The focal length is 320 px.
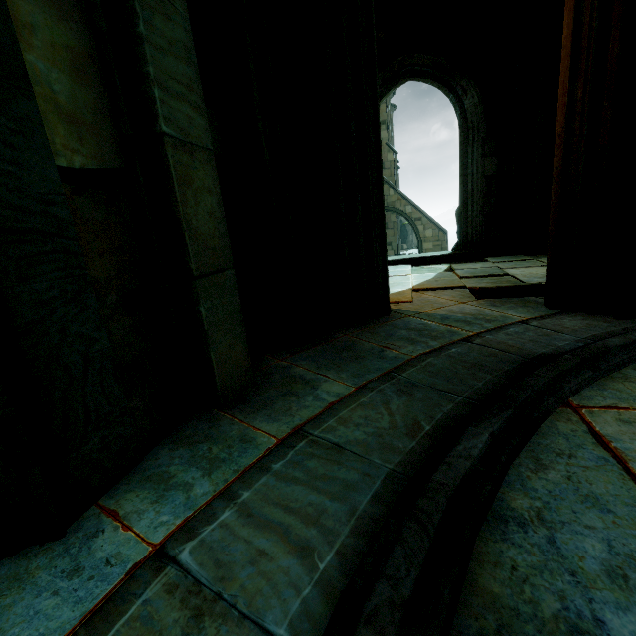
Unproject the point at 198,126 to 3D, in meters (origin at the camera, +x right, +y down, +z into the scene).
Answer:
(-0.77, -1.23, 2.05)

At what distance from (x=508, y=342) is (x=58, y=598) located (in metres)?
3.12

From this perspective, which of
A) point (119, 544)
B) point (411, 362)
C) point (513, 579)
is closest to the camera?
point (513, 579)

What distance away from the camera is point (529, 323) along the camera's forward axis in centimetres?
313

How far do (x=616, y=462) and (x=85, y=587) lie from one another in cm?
222

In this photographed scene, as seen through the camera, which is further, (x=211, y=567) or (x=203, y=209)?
(x=203, y=209)

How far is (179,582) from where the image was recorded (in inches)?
42.9

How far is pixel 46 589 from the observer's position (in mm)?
1119

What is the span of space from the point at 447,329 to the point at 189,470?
2.63 meters

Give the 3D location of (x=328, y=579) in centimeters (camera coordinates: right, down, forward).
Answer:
(3, 86, 104)

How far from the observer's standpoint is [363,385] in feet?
7.55

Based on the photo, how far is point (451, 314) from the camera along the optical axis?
3.71m

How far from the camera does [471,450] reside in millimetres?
1443

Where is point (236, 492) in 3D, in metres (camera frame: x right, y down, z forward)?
(-0.37, 0.80, 1.45)

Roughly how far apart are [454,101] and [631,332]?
7.86m

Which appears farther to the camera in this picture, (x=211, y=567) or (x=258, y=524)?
(x=258, y=524)

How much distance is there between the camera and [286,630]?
923 mm

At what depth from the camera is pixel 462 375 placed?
2275 mm

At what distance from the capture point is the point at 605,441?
62.4 inches

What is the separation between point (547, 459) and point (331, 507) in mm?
1062

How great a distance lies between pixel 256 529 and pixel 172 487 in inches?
21.0

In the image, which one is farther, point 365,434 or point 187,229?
point 187,229

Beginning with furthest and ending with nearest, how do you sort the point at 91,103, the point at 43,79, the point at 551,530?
the point at 91,103, the point at 43,79, the point at 551,530
